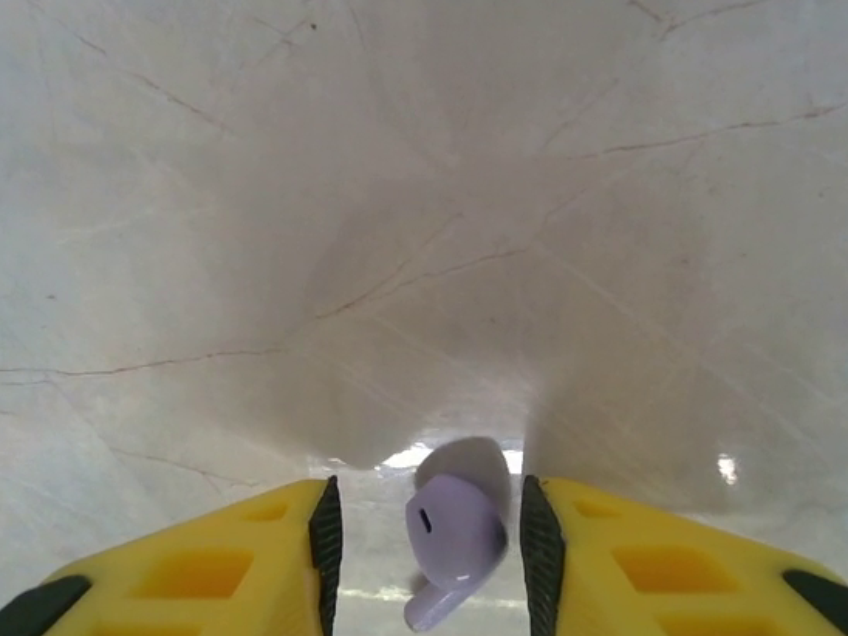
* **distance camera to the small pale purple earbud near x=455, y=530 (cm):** 9.2
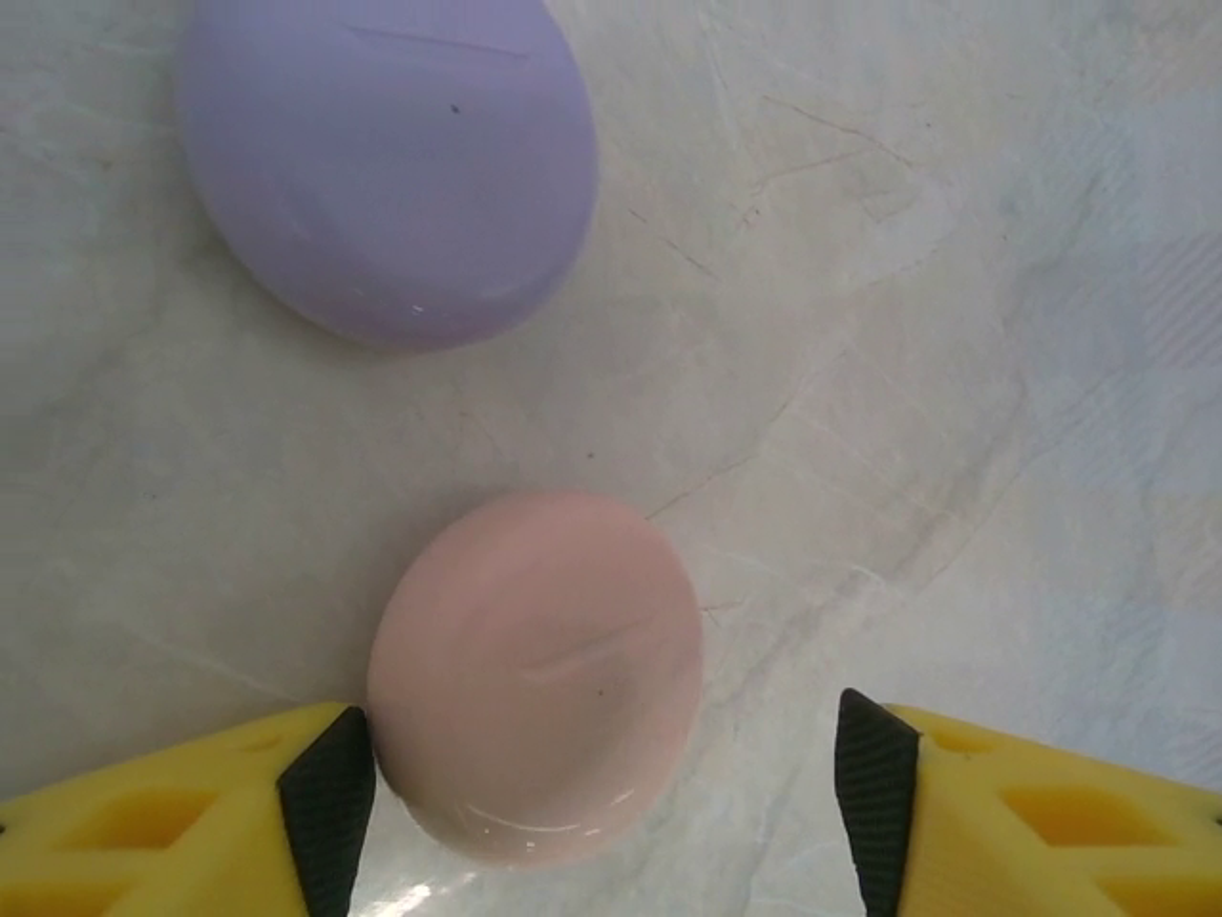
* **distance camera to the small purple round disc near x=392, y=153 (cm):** 8.2
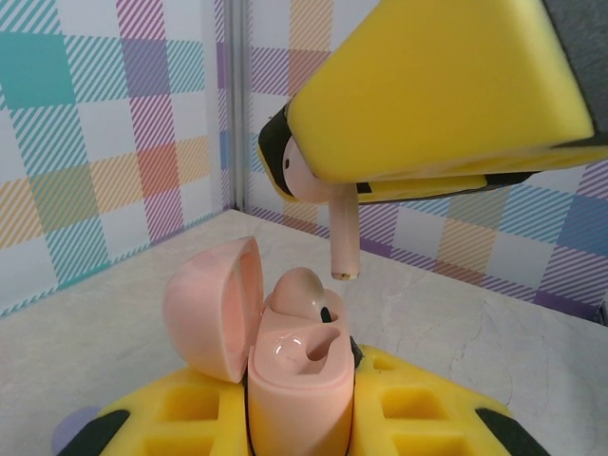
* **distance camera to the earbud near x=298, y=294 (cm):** 8.8
